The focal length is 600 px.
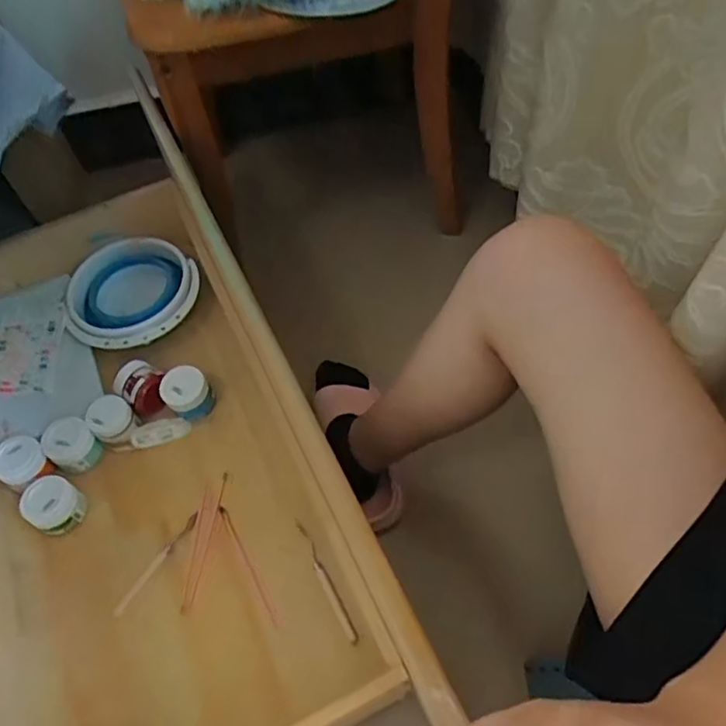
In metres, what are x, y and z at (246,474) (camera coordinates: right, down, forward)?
(-0.152, 0.145, 0.778)

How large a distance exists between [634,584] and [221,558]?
47.4 centimetres

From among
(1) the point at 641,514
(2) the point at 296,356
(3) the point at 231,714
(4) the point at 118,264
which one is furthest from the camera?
(2) the point at 296,356

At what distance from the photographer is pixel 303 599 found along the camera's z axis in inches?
27.68

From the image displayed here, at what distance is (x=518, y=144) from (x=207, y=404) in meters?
0.56

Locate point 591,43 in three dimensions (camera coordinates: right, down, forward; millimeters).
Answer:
(231, -323, 604)

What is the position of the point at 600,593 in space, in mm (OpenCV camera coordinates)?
(186, 180, 466)

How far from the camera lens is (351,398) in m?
0.84

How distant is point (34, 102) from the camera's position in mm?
740

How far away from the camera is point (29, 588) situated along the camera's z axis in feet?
2.38

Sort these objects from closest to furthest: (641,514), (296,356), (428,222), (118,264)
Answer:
(641,514) < (118,264) < (428,222) < (296,356)

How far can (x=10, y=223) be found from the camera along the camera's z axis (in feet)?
3.34

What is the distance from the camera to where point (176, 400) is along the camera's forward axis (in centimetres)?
79.3

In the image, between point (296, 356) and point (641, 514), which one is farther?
point (296, 356)

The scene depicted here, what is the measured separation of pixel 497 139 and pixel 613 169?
0.629ft

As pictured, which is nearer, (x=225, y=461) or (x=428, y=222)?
(x=225, y=461)

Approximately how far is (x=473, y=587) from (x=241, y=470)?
338 millimetres

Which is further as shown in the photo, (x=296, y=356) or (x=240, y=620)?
(x=296, y=356)

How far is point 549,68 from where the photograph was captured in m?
0.67

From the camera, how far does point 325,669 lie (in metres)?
0.67

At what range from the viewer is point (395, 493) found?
76.3 centimetres

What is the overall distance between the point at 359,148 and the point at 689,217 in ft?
2.53

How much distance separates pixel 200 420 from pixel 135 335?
0.16m
